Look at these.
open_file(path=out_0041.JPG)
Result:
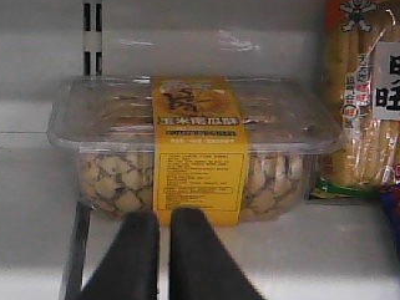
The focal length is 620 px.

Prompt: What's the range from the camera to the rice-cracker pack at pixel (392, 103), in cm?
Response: about 56.2 cm

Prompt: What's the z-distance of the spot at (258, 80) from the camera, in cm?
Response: about 60.4 cm

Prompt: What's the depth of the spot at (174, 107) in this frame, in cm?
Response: about 51.9 cm

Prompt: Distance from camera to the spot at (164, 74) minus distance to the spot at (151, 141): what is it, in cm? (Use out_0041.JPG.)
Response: about 13.6 cm

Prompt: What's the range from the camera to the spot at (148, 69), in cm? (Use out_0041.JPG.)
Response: about 60.8 cm

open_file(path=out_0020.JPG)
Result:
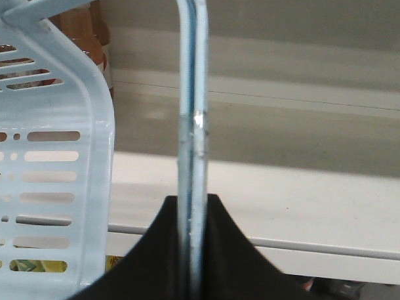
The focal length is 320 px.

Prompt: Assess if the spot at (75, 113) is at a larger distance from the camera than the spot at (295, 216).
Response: no

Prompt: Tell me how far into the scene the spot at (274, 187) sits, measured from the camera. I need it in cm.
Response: about 42.6 cm

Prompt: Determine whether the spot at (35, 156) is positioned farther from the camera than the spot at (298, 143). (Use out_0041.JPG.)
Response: yes

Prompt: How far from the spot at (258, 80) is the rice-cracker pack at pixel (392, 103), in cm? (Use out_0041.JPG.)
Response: about 12.6 cm

